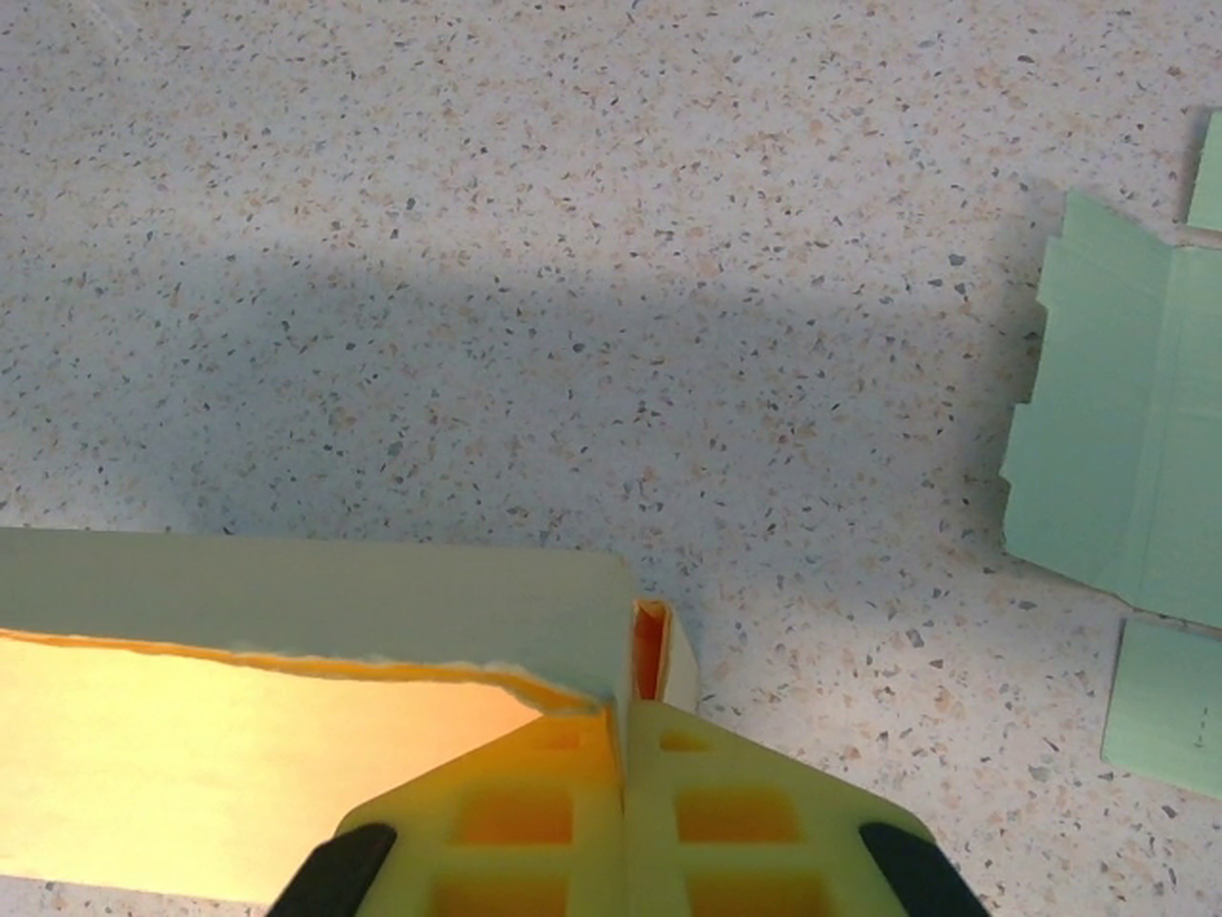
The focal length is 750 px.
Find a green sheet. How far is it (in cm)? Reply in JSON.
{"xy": [1165, 717], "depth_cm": 17.3}
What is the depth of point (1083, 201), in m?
0.19
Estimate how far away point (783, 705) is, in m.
0.19
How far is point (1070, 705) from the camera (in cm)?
17.7
